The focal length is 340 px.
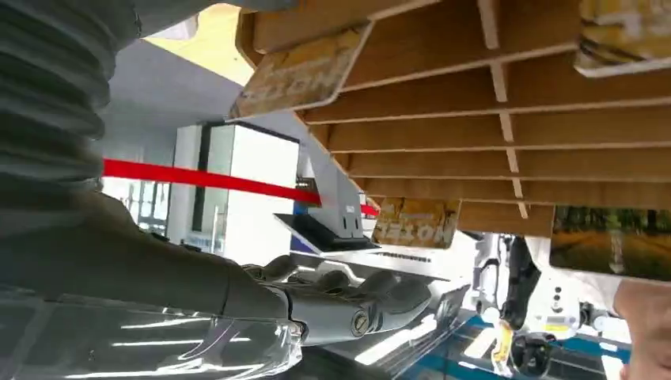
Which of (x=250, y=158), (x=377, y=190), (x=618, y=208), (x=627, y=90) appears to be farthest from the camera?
(x=250, y=158)

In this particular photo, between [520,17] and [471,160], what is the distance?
0.081 meters

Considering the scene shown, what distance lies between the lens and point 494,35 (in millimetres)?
108

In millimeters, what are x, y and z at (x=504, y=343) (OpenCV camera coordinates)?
(942, 842, 1893)

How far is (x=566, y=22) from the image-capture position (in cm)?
10.2

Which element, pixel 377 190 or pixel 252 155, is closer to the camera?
pixel 377 190

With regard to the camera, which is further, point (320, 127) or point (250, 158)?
point (250, 158)

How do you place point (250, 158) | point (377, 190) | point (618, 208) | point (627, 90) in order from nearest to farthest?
point (627, 90) < point (618, 208) < point (377, 190) < point (250, 158)

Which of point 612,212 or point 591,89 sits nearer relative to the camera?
point 591,89

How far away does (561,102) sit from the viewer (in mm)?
121

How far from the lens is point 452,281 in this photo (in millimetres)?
7258

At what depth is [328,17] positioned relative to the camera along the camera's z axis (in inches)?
4.83

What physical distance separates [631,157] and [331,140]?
0.468 ft

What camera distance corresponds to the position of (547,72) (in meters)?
0.127

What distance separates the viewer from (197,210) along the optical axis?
11.893 feet

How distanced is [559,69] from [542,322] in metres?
2.020

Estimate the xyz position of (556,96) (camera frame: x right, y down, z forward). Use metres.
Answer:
(0.080, -0.035, 0.123)

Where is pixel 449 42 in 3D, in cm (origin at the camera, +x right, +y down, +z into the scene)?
(4.1, -5.4, 12.1)

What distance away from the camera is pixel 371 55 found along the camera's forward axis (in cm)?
13.8

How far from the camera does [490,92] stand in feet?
0.440

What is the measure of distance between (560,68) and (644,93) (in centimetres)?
2.6

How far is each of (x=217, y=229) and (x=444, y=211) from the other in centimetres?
330.4

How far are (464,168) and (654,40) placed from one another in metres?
0.099
